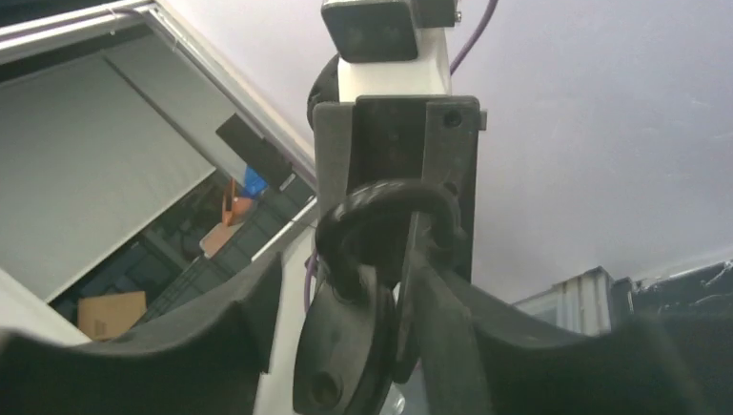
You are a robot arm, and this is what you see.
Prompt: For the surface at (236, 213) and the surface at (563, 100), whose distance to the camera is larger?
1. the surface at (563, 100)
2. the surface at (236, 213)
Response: 2

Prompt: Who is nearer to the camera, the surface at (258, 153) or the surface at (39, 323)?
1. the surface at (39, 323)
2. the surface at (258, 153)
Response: 2

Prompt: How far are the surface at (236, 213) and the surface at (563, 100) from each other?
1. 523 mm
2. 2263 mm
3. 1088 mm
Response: 2

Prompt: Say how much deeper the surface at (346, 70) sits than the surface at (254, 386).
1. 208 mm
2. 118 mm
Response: 2

